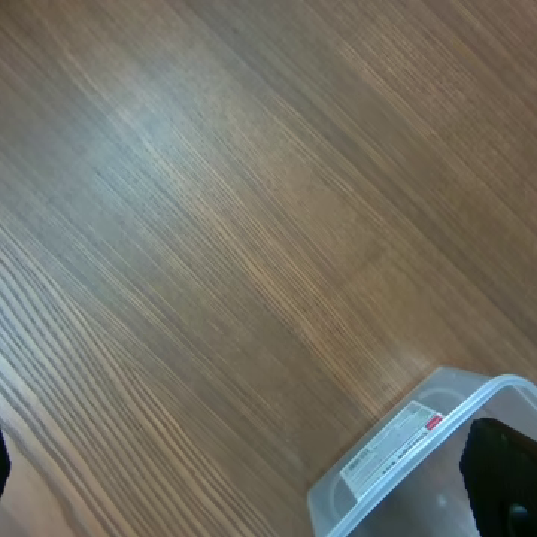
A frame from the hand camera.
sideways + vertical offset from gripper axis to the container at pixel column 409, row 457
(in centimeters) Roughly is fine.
11 to the right, 17 down

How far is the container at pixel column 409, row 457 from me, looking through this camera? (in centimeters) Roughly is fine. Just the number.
30

